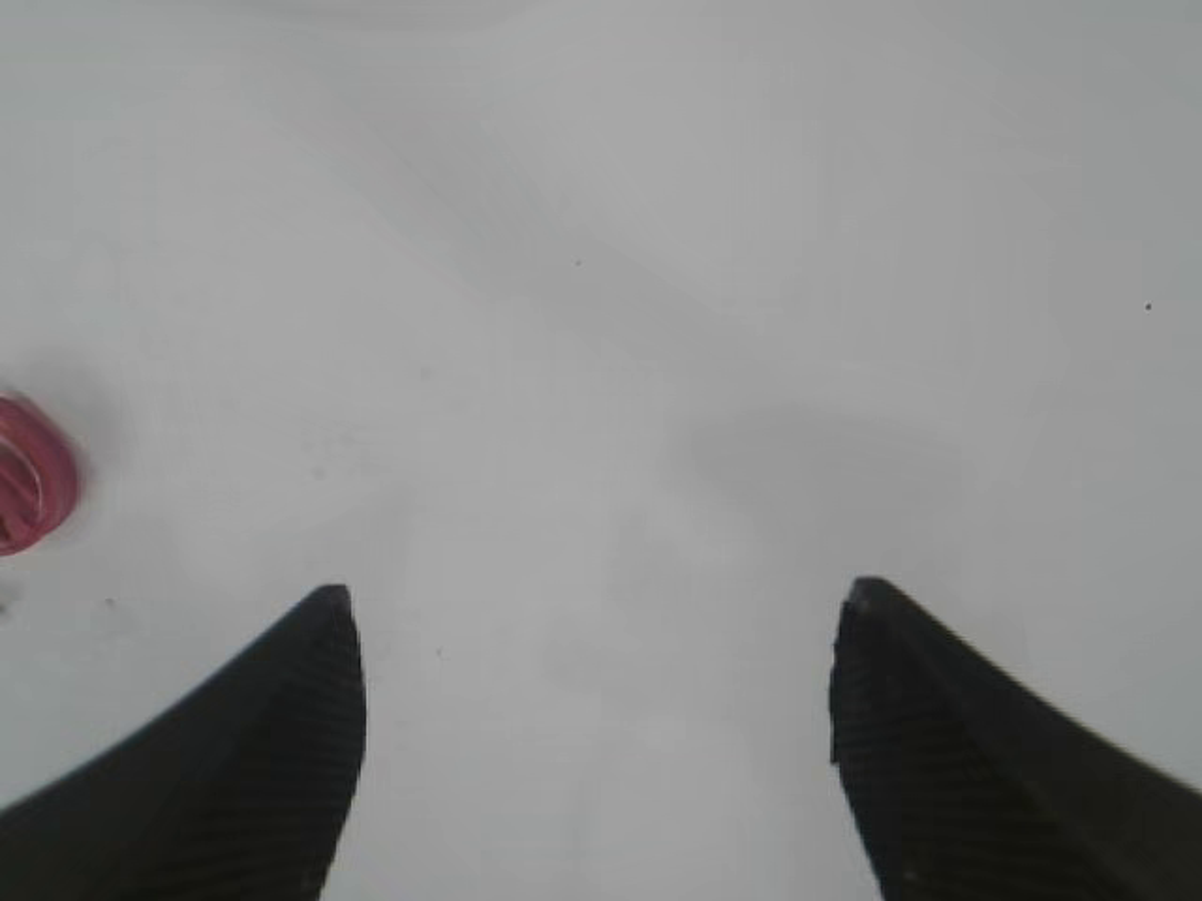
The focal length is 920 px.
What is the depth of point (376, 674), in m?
0.30
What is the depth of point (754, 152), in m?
0.29
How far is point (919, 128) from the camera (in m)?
0.30
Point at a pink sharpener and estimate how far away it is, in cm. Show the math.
Position in the image: (30, 475)
Edges: (41, 412), (41, 539)
Span in pixels = 539 - 412 = 127 px
Real span ≈ 3.8 cm
Depth = focal length × real span / span in pixels = 920 × 3.8 / 127 = 27.5 cm
